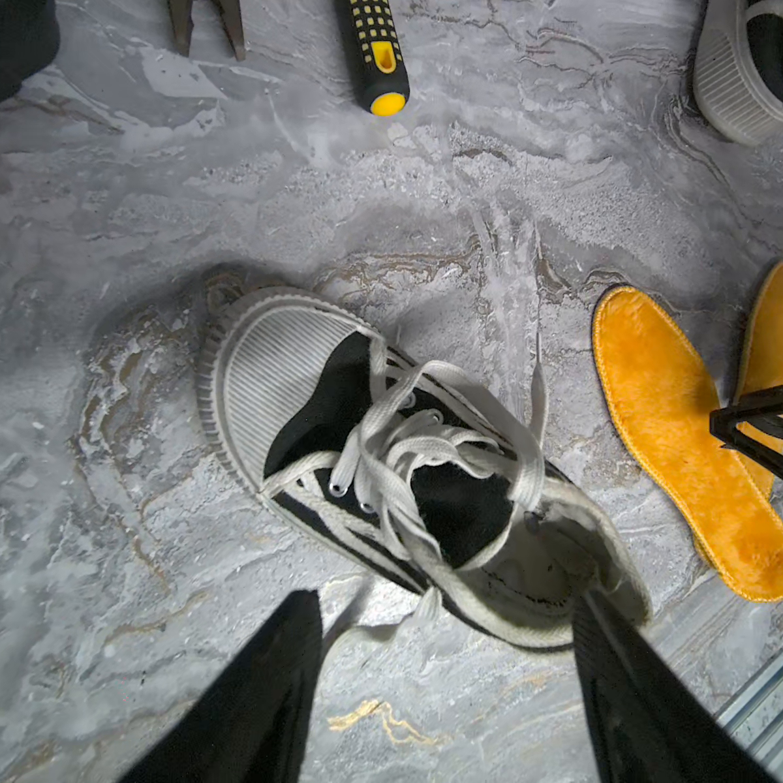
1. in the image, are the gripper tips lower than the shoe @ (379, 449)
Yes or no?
Yes.
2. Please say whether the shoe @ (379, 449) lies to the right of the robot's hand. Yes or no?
No.
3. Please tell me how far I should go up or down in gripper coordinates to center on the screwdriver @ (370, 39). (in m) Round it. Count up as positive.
0.13
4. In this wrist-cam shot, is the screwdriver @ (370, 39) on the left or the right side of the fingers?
left
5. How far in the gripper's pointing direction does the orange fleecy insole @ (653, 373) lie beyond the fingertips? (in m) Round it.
0.20
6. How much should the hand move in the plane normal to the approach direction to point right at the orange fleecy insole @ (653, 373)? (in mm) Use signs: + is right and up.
(139, -49)
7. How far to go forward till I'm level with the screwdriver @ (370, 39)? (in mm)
196
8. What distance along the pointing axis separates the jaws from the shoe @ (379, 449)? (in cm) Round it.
8
